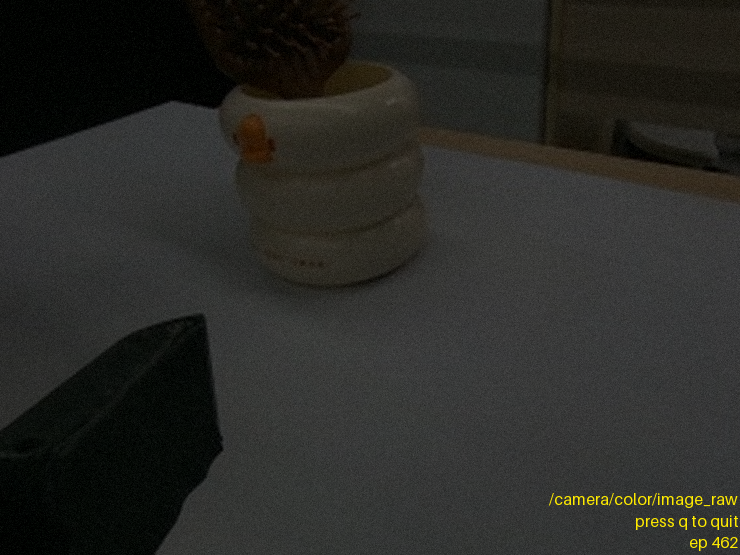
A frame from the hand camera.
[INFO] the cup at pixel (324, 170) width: 97mm
